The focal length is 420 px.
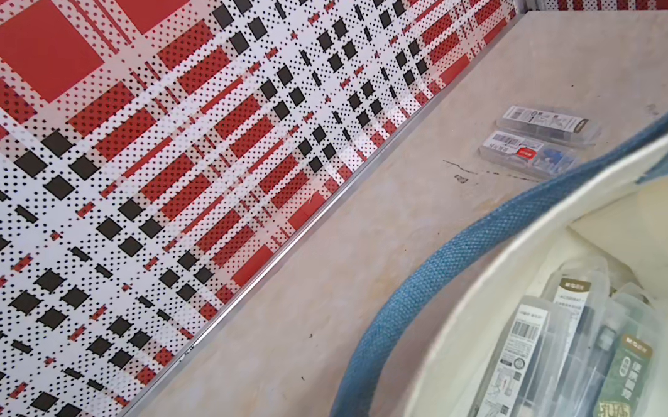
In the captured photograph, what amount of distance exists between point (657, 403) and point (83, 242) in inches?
23.20

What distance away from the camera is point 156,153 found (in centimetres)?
55.9

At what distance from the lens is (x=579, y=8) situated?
2.372ft

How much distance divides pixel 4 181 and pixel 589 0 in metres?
0.881

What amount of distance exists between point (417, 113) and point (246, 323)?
0.410 metres

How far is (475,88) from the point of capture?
674 mm

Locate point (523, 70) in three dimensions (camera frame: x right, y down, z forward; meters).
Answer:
(0.304, -0.206, 0.642)

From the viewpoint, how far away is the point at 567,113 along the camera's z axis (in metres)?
0.520

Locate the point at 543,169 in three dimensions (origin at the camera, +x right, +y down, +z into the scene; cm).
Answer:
(25.1, -4.3, 47.5)

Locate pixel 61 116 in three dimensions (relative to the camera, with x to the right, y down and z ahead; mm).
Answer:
(-288, -93, 495)

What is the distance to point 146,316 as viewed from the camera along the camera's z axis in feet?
2.019

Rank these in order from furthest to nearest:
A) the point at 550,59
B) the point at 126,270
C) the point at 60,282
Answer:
the point at 550,59 > the point at 126,270 > the point at 60,282

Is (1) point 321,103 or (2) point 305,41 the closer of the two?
(2) point 305,41

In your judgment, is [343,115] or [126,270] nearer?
[126,270]

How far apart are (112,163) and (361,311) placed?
0.337m

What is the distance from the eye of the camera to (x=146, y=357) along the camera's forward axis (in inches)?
24.88

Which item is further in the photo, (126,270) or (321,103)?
(321,103)

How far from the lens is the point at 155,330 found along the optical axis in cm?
62.8

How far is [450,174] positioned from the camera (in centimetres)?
57.0

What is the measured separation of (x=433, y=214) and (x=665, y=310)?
0.988 ft

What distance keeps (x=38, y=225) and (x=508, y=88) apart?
0.639 meters

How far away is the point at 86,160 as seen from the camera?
0.521 metres

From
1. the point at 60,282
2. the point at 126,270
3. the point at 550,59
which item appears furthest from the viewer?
the point at 550,59
